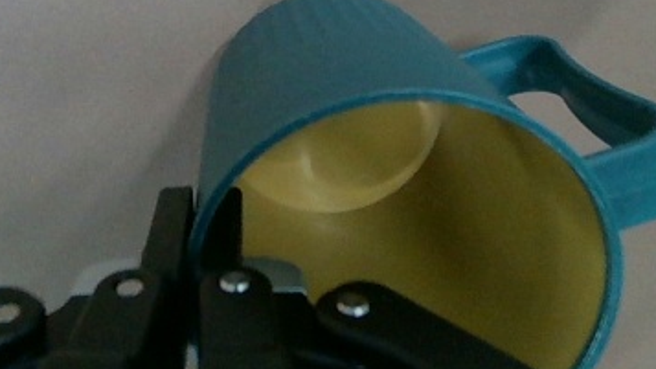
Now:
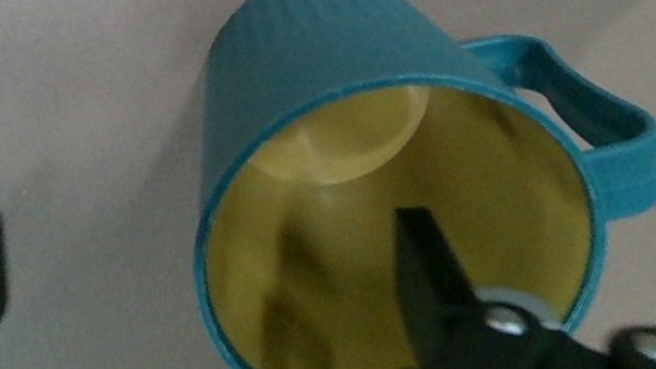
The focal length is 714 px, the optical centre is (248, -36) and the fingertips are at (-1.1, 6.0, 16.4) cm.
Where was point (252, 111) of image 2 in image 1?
[251, 123]
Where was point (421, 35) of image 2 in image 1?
[419, 49]
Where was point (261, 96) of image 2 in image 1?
[260, 108]
